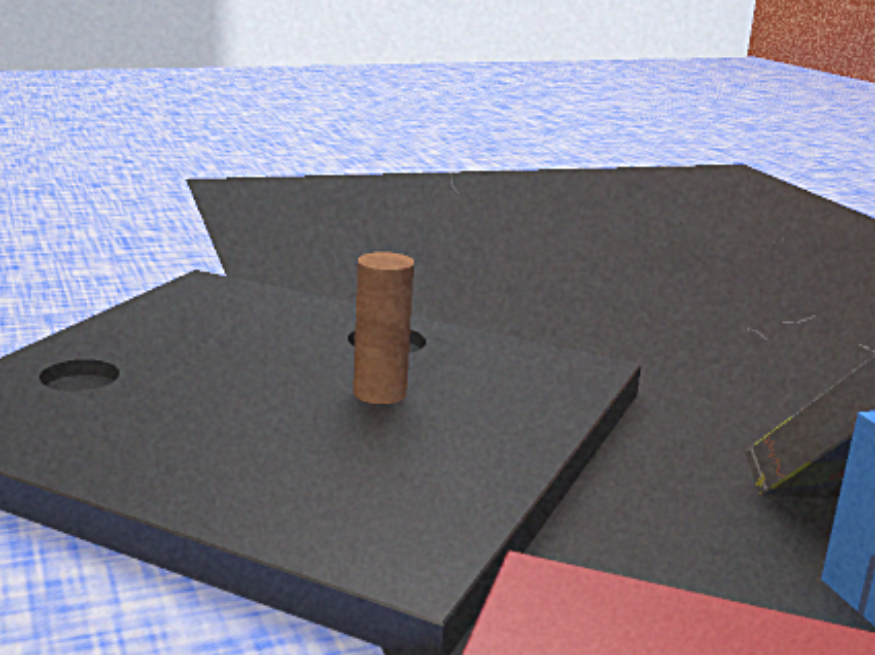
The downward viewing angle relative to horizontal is 21°.
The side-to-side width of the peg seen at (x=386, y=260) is 14mm.
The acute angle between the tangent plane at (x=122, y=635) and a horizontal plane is 0°.
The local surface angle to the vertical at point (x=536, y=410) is 90°.
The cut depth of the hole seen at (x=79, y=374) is 5mm.
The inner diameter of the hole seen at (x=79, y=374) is 21mm.
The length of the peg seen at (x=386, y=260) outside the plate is 37mm.
